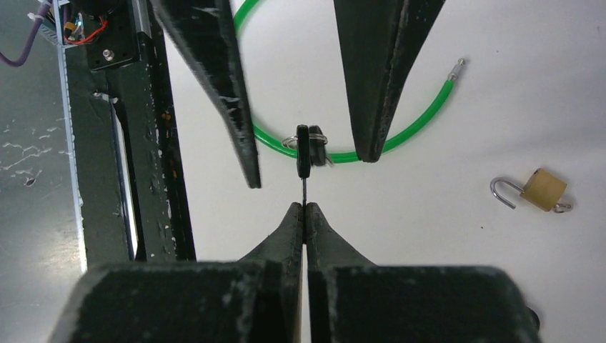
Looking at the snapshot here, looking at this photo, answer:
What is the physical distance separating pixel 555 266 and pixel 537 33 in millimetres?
270

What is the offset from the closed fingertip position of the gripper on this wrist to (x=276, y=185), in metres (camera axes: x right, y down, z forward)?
(-0.034, -0.001, 0.226)

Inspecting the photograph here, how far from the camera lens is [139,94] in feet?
1.341

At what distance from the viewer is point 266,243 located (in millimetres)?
97

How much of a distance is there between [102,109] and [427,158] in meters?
0.424

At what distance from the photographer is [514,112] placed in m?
0.354

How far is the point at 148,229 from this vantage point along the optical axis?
1.260ft

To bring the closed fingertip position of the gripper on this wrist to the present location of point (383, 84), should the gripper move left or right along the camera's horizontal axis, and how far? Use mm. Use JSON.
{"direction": "right", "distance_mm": 26}

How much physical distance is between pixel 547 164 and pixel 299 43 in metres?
0.326

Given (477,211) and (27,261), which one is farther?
(27,261)

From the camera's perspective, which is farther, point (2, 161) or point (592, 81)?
point (2, 161)

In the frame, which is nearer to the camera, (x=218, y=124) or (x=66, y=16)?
(x=218, y=124)

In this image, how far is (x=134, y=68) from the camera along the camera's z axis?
41.4cm

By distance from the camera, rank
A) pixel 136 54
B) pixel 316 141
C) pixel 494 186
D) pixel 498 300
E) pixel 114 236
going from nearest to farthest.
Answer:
1. pixel 498 300
2. pixel 316 141
3. pixel 494 186
4. pixel 114 236
5. pixel 136 54

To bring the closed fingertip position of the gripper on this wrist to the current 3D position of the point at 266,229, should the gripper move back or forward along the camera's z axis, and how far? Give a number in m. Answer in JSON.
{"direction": "forward", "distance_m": 0.221}

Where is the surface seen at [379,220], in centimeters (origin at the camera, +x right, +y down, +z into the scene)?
(8.5, 5.6, 35.6)

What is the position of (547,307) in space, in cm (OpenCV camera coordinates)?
(25.9, 14.5, 32.5)

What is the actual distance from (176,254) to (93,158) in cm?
17.1

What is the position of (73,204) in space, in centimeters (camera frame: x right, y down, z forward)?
(-30.2, 4.3, 39.7)

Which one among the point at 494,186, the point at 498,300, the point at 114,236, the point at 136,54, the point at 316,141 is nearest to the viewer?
the point at 498,300

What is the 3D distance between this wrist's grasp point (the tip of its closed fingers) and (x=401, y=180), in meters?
0.238

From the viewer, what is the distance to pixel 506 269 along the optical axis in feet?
1.098

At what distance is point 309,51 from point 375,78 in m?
0.315

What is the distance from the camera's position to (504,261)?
1.102ft

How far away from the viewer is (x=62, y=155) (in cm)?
40.8

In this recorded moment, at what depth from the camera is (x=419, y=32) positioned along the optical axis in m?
0.091

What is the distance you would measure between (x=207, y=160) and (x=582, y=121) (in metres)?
0.442
